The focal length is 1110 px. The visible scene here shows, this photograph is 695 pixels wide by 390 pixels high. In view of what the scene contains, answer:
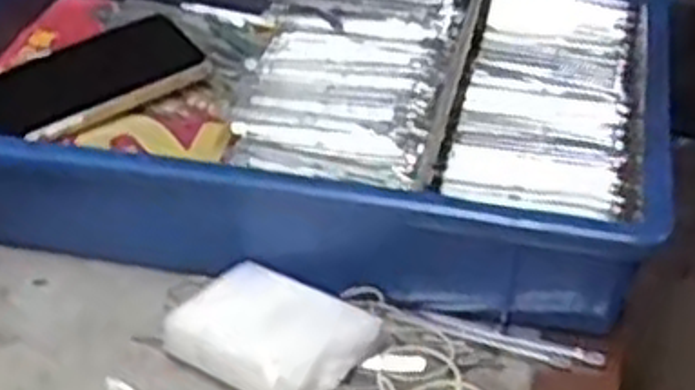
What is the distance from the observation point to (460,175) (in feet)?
1.815

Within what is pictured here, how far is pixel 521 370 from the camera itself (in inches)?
20.28

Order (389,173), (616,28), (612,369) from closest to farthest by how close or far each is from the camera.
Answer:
1. (612,369)
2. (389,173)
3. (616,28)

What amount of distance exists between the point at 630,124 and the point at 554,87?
0.050 metres

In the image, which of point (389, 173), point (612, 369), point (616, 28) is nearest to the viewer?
point (612, 369)

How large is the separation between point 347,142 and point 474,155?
0.081 meters

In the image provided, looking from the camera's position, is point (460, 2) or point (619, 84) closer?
point (619, 84)

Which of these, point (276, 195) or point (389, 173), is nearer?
point (276, 195)

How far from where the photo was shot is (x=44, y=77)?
28.03 inches

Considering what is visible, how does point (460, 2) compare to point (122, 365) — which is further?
point (460, 2)

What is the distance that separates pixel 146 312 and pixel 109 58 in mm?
220

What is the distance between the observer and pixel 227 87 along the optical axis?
682mm

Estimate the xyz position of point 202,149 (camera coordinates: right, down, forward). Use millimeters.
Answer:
(-86, -27, 658)

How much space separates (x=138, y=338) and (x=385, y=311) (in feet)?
0.390

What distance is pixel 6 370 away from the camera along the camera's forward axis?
0.511 metres

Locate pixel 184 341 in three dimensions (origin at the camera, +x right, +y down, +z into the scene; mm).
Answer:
(-74, 67, 505)

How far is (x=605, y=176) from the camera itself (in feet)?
1.782

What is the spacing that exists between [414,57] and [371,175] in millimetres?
87

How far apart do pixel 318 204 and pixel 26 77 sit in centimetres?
28.8

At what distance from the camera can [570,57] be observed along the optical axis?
64.1cm

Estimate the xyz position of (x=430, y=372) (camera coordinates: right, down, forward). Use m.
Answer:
(0.038, 0.082, 0.512)

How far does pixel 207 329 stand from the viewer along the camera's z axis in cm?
49.7

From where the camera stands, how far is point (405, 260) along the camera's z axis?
1.752ft
